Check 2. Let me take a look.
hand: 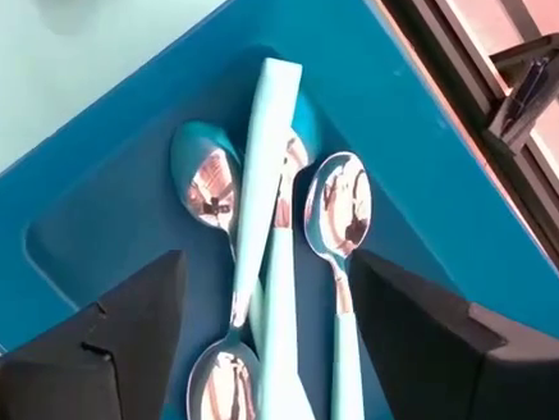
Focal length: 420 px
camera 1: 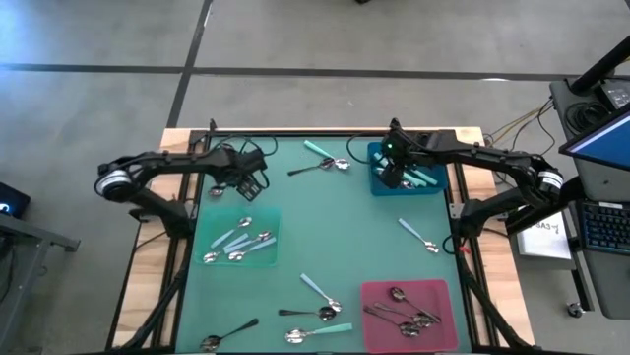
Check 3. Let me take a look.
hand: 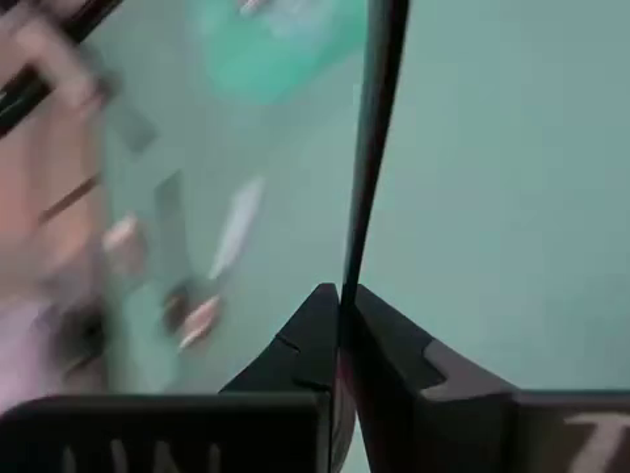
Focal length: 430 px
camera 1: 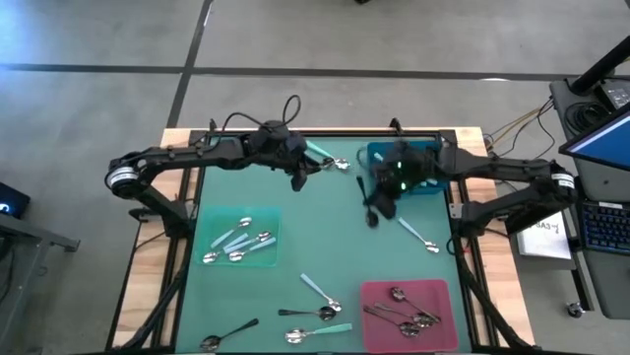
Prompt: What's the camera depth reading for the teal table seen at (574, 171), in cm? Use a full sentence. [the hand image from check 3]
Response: The teal table seen at (574, 171) is at a depth of 27.1 centimetres.

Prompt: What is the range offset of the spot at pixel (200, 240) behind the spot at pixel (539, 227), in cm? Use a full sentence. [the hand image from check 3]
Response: From the viewpoint, the spot at pixel (200, 240) is farther than the spot at pixel (539, 227) by approximately 15.2 centimetres.

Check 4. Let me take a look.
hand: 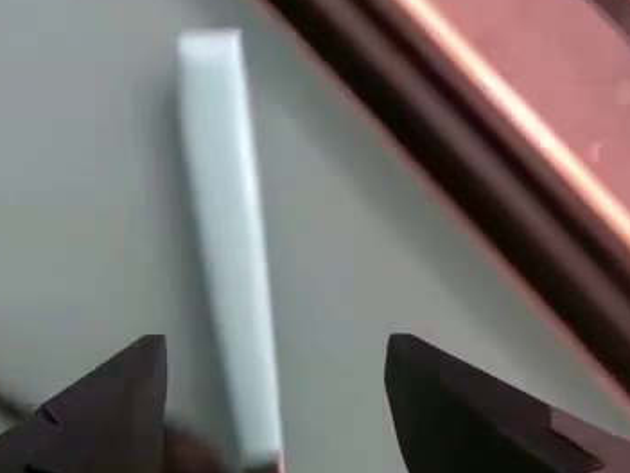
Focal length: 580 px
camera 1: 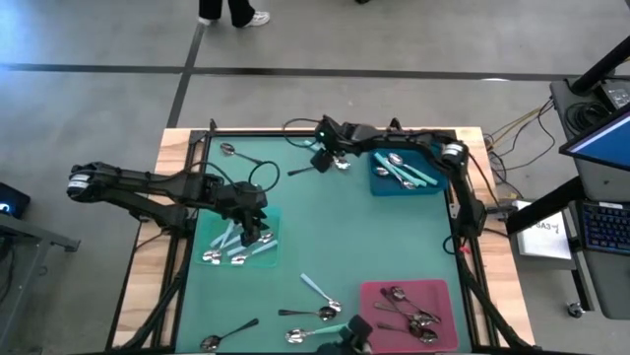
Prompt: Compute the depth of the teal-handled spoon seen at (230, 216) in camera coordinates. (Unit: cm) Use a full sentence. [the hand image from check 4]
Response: The scene depth at the teal-handled spoon seen at (230, 216) is 15.1 centimetres.

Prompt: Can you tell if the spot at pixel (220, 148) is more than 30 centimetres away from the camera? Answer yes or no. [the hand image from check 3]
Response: Yes.

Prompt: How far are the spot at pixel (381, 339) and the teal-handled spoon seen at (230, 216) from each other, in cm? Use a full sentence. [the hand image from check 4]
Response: As the crow flies, the spot at pixel (381, 339) to the teal-handled spoon seen at (230, 216) is 5.3 centimetres.

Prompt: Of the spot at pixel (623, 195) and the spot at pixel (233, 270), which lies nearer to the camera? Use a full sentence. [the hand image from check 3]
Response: The nearer to the camera, of the spot at pixel (623, 195) and the spot at pixel (233, 270), is the spot at pixel (623, 195).

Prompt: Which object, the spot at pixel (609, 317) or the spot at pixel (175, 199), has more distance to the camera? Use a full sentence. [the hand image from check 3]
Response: Of the two, the spot at pixel (609, 317) and the spot at pixel (175, 199), the farther is the spot at pixel (175, 199).

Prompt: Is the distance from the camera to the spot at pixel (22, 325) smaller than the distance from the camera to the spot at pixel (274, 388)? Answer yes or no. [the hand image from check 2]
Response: Yes.

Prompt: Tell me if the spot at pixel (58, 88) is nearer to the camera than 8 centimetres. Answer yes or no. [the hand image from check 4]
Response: No.

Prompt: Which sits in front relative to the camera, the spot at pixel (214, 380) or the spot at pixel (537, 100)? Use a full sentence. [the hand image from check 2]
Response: Between the spot at pixel (214, 380) and the spot at pixel (537, 100), the one closer to the camera is the spot at pixel (214, 380).

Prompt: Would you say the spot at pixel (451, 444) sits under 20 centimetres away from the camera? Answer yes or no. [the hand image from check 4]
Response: Yes.

